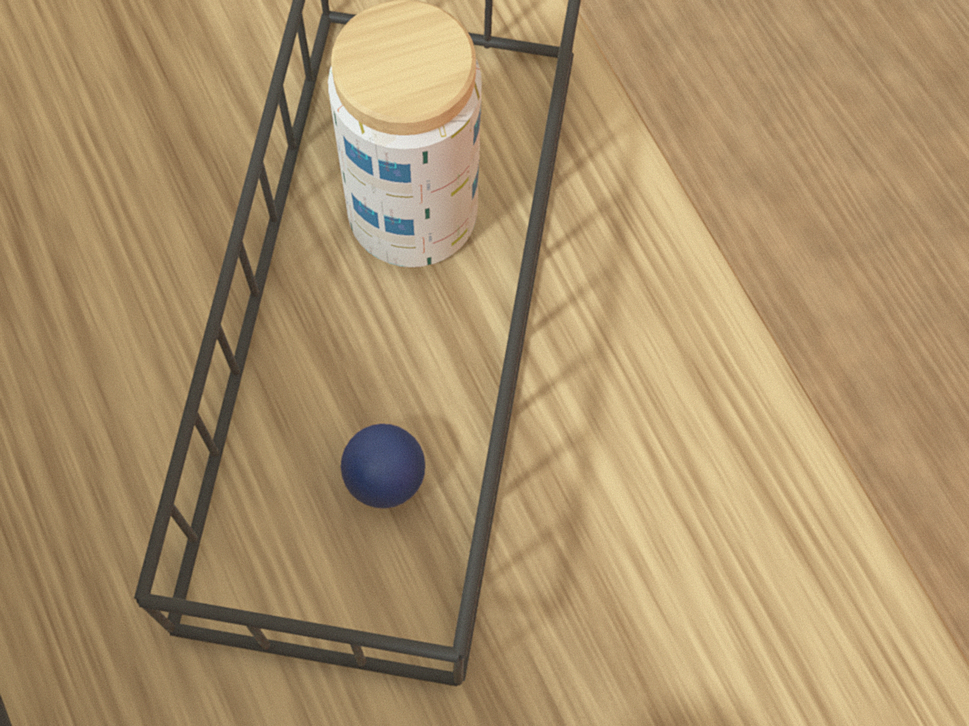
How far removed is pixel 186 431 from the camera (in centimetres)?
64.5

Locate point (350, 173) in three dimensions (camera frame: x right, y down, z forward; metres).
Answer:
(-0.067, -0.094, 0.690)

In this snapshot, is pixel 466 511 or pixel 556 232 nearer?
pixel 466 511

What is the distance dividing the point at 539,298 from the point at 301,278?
13.0cm

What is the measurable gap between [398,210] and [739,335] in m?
0.200

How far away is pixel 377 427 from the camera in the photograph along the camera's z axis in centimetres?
69.4

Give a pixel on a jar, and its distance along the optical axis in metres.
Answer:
[407,130], 0.629 metres

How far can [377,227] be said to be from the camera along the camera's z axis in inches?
28.43

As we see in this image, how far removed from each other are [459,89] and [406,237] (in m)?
0.117

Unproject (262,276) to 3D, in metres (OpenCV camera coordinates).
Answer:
(-0.120, -0.047, 0.752)

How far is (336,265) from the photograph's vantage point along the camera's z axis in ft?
2.506

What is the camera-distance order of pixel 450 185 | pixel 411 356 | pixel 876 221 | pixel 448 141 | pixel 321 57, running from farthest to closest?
1. pixel 876 221
2. pixel 321 57
3. pixel 411 356
4. pixel 450 185
5. pixel 448 141

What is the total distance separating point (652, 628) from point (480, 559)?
119mm

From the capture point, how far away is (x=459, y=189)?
69.9 centimetres

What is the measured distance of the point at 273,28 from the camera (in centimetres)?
81.9

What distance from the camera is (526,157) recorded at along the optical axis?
79.1cm

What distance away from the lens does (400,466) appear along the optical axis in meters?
0.682

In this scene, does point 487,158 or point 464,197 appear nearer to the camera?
point 464,197
